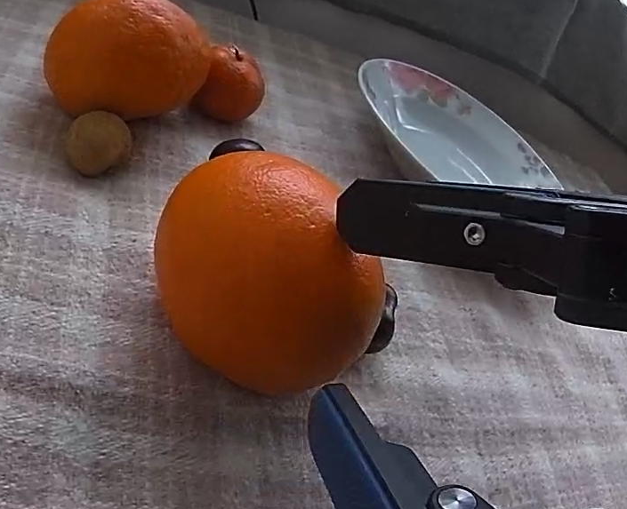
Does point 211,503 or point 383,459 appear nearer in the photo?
point 383,459

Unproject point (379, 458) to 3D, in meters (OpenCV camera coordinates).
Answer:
(0.013, 0.035, 0.091)

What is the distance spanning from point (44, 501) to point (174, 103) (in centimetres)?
17.2

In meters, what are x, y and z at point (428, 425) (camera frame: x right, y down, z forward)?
(0.046, 0.063, 0.199)

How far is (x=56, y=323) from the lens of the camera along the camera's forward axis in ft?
0.49

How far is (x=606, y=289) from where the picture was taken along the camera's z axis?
0.08 meters

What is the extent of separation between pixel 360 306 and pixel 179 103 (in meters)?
0.14

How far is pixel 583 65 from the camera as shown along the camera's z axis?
1.817ft

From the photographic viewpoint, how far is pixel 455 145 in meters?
0.39

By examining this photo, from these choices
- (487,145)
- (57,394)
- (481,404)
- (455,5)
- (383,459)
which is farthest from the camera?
(455,5)

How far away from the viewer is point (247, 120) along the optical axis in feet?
0.95

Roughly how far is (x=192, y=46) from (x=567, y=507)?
10.27 inches

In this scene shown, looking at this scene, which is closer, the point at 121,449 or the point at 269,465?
the point at 121,449

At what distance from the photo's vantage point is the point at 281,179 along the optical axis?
0.494 feet

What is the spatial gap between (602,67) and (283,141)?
1.588 feet

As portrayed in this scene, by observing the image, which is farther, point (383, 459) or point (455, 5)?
point (455, 5)

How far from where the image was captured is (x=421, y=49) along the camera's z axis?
1.642 feet

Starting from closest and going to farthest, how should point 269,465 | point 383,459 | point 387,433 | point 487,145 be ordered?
point 383,459, point 269,465, point 387,433, point 487,145

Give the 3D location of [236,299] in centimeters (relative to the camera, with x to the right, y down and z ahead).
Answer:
(-2.0, 1.2, 13.9)

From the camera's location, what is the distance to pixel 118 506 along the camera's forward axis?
124 mm

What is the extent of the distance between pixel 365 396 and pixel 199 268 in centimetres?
8.5

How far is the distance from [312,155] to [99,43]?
135mm

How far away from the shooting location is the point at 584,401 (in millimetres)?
268
